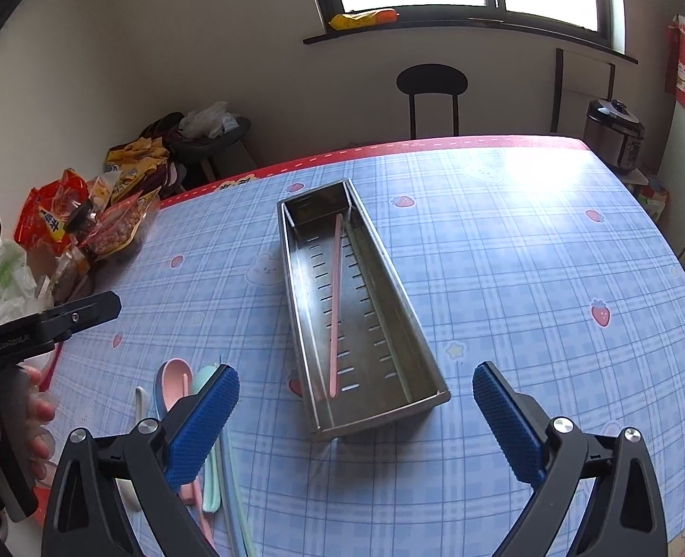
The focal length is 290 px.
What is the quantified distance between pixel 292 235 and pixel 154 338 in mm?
235

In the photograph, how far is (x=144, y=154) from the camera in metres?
0.81

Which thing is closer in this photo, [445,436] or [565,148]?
[445,436]

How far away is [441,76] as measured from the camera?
0.76 metres

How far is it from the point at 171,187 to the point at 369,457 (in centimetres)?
94.6

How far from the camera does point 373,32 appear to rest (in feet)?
2.60

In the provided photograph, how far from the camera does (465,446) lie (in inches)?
7.00

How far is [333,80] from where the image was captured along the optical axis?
96.0 cm

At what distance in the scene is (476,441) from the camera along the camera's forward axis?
0.18 metres

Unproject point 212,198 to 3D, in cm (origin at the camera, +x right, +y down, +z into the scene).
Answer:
(-25.8, -15.8, 51.7)

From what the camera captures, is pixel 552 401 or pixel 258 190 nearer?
pixel 552 401

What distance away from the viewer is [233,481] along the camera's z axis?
0.20m

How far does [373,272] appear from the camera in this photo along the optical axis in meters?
0.30

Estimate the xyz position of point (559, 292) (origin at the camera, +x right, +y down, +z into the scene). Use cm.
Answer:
(21.6, 1.4, 23.1)

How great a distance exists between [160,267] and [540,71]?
1479 mm

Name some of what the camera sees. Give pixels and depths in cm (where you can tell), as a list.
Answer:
- long steel utensil tray [304,327]: 25.4 cm
- pink chopstick [336,306]: 28.8 cm
- rice cooker [612,131]
- black stool [431,90]: 82.1 cm
- spoons [176,378]: 25.2 cm

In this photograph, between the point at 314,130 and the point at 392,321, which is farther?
the point at 314,130

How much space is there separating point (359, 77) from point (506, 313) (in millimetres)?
1089
